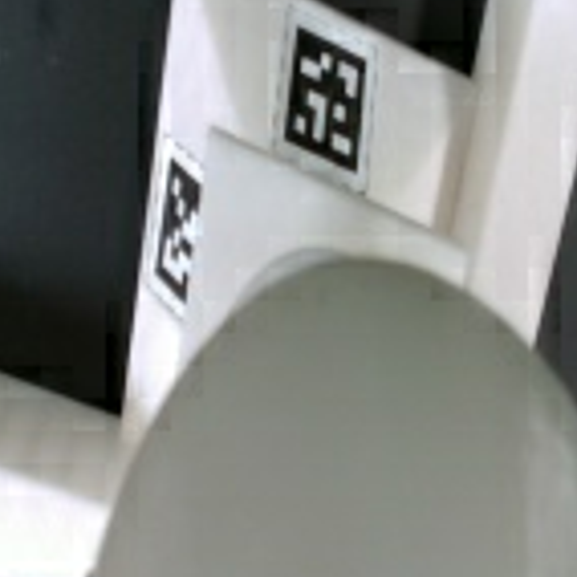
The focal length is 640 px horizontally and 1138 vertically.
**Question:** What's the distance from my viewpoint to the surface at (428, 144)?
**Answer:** Approx. 17.3 centimeters.

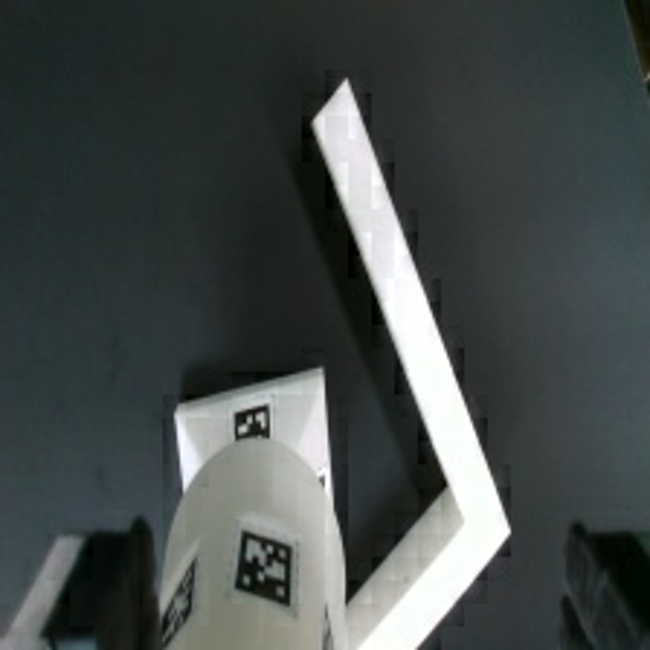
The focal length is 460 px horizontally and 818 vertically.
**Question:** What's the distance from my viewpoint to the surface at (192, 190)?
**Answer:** Approx. 25.6 centimeters.

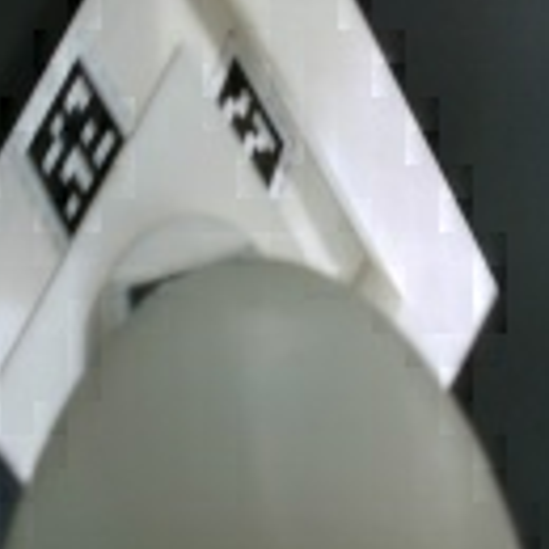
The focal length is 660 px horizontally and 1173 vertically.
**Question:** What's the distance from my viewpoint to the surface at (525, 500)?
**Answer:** Approx. 23.1 centimeters.

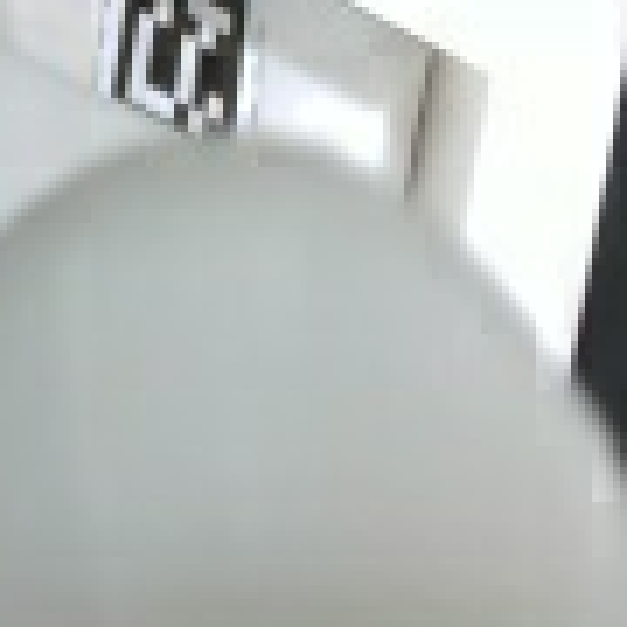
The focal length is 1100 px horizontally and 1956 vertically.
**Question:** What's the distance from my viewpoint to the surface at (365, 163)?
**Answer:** Approx. 18.5 centimeters.

